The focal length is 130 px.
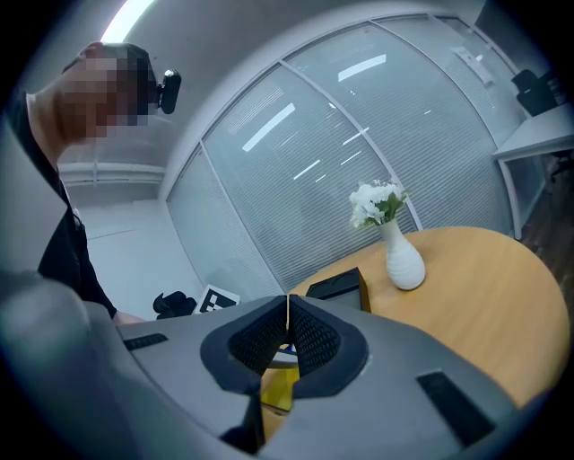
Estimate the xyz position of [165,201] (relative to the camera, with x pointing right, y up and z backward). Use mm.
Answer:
(-1740, 388, -1526)

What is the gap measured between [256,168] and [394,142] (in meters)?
0.958

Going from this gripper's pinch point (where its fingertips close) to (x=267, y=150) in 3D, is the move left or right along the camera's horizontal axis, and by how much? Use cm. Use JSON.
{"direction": "left", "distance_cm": 14.3}

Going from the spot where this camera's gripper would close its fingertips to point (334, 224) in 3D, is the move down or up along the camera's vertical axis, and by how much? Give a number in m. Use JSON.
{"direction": "up", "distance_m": 0.084}

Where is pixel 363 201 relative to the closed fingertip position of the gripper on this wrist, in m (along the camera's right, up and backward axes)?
(0.181, 0.116, -0.179)

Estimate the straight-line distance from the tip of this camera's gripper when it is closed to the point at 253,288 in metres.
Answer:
1.245

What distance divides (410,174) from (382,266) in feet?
1.999

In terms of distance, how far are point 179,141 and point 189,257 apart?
1484 millimetres

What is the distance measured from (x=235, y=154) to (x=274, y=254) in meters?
0.899

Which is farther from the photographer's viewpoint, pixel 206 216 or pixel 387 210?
pixel 206 216

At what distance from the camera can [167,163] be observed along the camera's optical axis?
141.0cm

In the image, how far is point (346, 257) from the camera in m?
0.801

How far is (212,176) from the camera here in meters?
1.157

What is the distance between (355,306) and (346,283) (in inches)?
4.27

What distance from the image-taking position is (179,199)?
1397mm

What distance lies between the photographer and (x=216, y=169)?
111.9cm

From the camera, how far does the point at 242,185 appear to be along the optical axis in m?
1.049

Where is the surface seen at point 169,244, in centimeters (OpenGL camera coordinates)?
(-162.3, -21.7, -150.3)

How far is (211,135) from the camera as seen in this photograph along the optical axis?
3.591 ft

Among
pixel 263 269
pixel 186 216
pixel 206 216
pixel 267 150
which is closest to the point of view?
pixel 267 150

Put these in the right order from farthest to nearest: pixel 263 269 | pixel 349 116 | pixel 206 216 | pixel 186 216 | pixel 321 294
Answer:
pixel 186 216
pixel 206 216
pixel 263 269
pixel 349 116
pixel 321 294

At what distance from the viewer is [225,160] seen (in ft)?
3.520

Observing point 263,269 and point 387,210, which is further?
point 263,269

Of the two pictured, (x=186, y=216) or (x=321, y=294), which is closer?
(x=321, y=294)

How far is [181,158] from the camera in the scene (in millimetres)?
1280

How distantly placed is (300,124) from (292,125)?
2.07 inches

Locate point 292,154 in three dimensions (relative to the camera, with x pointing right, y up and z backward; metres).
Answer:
(0.034, 0.516, -0.867)
